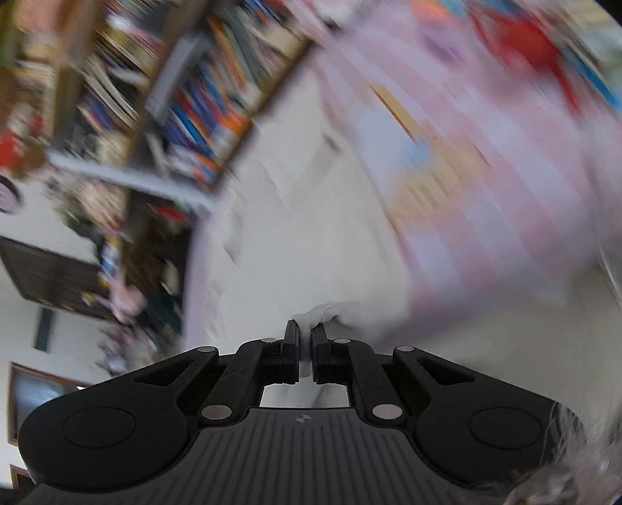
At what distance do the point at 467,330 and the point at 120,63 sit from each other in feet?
2.905

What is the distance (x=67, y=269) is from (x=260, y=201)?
333.5 cm

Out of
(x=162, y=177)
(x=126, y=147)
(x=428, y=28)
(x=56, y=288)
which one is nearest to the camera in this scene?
(x=428, y=28)

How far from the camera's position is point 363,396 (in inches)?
2.43

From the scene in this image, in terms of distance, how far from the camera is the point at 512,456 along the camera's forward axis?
34 mm

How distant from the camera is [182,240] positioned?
3.308 feet

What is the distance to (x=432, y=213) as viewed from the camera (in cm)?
21.7

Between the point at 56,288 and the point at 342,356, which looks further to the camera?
the point at 56,288

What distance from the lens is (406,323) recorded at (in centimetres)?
21.5

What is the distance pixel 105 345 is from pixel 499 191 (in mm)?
4373

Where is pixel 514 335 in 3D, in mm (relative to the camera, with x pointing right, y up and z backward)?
(133, -48, -140)

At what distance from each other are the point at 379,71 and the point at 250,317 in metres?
0.418

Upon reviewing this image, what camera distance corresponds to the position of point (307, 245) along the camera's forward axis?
366 mm

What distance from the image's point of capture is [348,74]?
15.27 inches

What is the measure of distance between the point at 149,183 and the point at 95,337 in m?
3.618

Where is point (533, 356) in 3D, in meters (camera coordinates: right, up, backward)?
(0.139, -0.058, -0.124)

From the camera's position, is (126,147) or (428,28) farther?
(126,147)

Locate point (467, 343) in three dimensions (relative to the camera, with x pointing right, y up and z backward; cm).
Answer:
(11.3, -5.8, -16.7)

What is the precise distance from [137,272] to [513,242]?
115.7cm

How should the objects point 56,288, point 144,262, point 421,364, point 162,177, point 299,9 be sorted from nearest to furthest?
point 421,364 < point 299,9 < point 162,177 < point 144,262 < point 56,288

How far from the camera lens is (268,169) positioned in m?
0.563

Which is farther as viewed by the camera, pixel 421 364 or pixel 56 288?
pixel 56 288

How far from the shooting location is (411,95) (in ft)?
0.860
